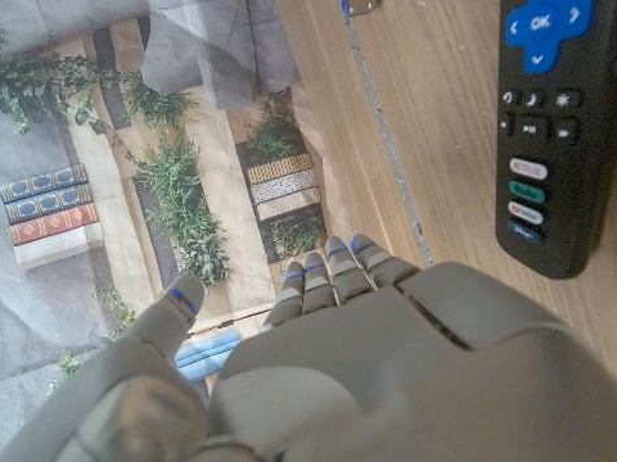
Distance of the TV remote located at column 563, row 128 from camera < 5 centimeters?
Nope.
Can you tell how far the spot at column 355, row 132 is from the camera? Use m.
0.361 meters.
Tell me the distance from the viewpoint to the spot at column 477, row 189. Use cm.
18.5 centimeters.
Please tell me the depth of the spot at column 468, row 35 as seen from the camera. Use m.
0.152 meters.
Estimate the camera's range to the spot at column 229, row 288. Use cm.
51.1 centimeters.
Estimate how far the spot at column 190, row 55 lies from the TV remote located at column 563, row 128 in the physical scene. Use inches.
22.7 inches.
